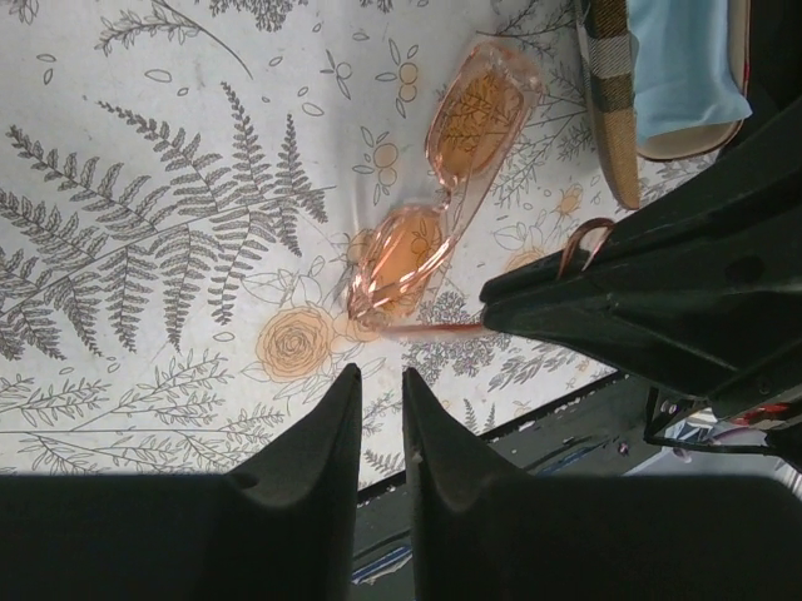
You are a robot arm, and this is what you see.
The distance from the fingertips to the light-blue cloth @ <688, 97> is 0.262 metres.
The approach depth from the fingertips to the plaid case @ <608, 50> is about 0.153 metres.
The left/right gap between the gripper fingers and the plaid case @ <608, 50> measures 0.096 metres right.
